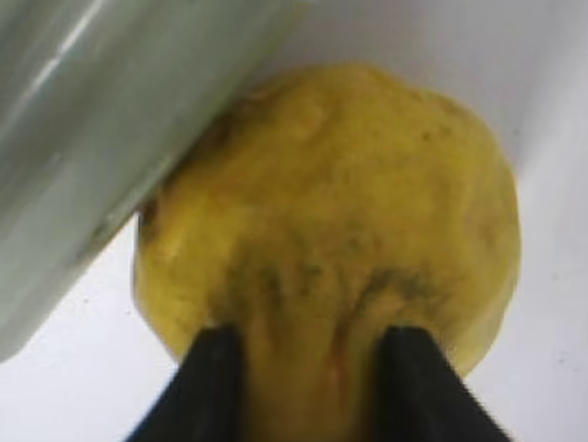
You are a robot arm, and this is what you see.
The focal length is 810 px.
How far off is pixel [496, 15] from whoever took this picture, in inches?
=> I'd estimate 6.8 inches.
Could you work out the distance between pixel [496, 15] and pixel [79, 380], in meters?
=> Estimated: 0.138 meters.
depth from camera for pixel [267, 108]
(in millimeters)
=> 136 millimeters from the camera.
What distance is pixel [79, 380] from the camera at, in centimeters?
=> Its depth is about 21.4 centimeters.
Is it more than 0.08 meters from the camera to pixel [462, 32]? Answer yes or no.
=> Yes.
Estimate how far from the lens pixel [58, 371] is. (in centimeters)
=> 21.4 centimeters.
